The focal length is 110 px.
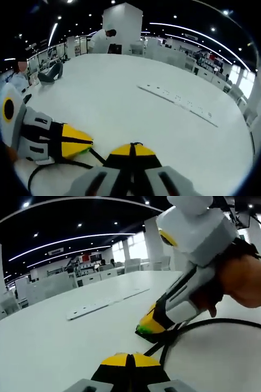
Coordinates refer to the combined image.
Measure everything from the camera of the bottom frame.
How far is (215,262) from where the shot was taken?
3.23 inches

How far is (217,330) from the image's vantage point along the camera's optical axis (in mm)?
135

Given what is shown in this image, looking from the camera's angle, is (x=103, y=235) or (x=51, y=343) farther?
(x=103, y=235)

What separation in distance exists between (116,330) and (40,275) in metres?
7.980

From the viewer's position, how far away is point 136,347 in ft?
0.484

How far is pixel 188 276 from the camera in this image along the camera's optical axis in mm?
139

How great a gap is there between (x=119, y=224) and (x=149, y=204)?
7.179 feet

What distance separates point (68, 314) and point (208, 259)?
1.222 feet

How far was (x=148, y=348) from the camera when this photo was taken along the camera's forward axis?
0.142m

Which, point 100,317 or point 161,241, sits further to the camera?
point 161,241

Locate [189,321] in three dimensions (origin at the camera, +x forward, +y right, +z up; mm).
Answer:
(181, 109, -48)

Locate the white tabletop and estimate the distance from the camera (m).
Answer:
(45, 349), 0.155 m

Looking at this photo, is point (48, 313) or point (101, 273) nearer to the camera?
point (48, 313)

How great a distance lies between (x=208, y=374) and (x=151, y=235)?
510.0 cm

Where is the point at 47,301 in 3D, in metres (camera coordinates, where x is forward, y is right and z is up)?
(0.630, -0.578, -0.044)

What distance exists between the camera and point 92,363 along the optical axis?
12.6 centimetres

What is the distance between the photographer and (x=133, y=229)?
5646 millimetres

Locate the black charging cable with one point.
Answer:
(225, 321)

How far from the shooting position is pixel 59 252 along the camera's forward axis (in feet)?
17.631
